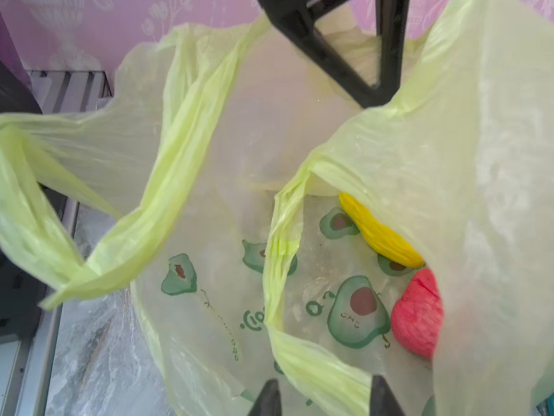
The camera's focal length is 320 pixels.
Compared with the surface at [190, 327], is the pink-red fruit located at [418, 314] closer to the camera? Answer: No.
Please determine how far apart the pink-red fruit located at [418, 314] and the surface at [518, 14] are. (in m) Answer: 0.210 metres.
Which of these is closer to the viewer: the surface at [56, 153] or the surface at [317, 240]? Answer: The surface at [56, 153].
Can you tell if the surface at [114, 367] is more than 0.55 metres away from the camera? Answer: No.
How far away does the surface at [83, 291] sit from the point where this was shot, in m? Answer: 0.112 metres.
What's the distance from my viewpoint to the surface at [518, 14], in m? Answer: 0.082 metres.
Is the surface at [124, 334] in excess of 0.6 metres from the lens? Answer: No.
